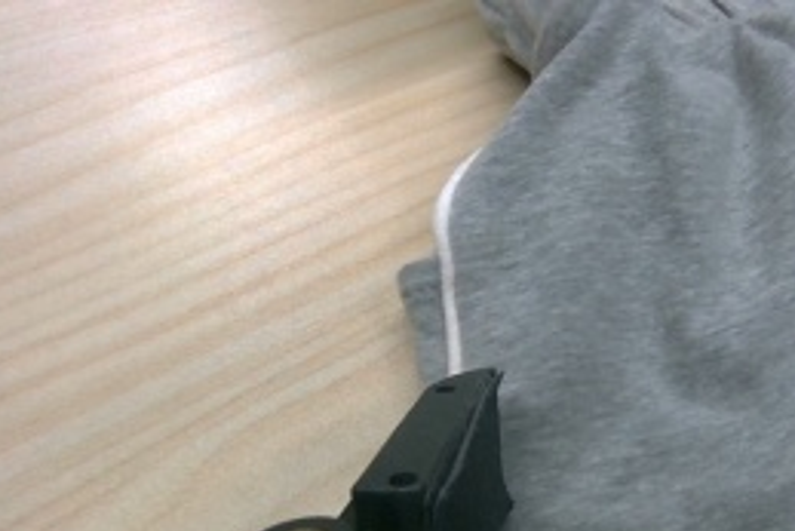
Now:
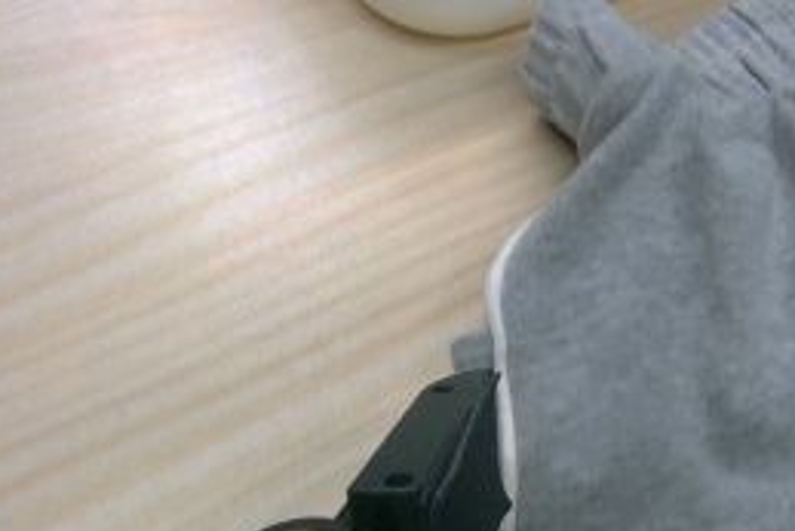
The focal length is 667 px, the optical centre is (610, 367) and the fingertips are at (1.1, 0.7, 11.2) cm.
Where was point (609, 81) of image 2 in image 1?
[560, 1]
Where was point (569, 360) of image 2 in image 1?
[518, 285]
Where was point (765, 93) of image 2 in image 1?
[728, 21]
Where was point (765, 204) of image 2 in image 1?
[725, 128]
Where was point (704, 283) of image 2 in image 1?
[660, 207]
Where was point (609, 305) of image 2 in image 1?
[560, 228]
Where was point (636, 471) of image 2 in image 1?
[588, 397]
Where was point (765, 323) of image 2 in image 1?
[725, 251]
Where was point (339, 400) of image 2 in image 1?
[285, 334]
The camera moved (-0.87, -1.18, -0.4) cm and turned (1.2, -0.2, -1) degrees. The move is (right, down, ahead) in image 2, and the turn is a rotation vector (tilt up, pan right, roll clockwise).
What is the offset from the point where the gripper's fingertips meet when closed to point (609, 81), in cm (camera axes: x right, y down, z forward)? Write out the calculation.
Match in image 1: (560, 1)
Lens distortion: small
Corrected for the turn = (560, 1) rotated by (-1.2, 0.2, 1) degrees = (569, 18)
Parallax in y = 18 - 81 = -63 px
Pixels from centre = 18 - 367 = -349 px
Depth = (focal length * move down - pixels from centre * move ahead) / parallax = (667 * (-1.18) - (-349) * (-0.4)) / (-63) = (-787.06 - 139.6) / (-63) = -926.66 / (-63) = 14.7 cm
Right of the camera = (x - centre x) * depth / focal length = (609 - 610) * 14.7 / 667 = 0.0 cm
Down from the camera = (y - centre y) * depth / focal length = (81 - 367) * 14.7 / 667 = -6.3 cm
Offset = (right, down, depth) - fingertips = (0.0, -6.3, 14.7) - (1.1, 0.7, 11.2) = (-1.1, -7.0, 3.5) cm
Would closing now pinch that exact spot? no
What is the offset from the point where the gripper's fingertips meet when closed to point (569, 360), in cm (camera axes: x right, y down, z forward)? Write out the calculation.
Match in image 1: (518, 285)
Lens distortion: small
Corrected for the turn = (518, 285) rotated by (-1.2, 0.2, 1) degrees = (522, 298)
Parallax in y = 298 - 360 = -62 px
Pixels from centre = 298 - 367 = -69 px
Depth = (focal length * move down - pixels from centre * move ahead) / parallax = (667 * (-1.18) - (-69) * (-0.4)) / (-62) = (-787.06 - 27.6) / (-62) = -814.66 / (-62) = 13.1 cm
Right of the camera = (x - centre x) * depth / focal length = (569 - 610) * 13.1 / 667 = -0.8 cm
Down from the camera = (y - centre y) * depth / focal length = (360 - 367) * 13.1 / 667 = -0.1 cm
Offset = (right, down, depth) - fingertips = (-0.8, -0.1, 13.1) - (1.1, 0.7, 11.2) = (-1.9, -0.8, 1.9) cm
Would closing now pinch that exact spot? no
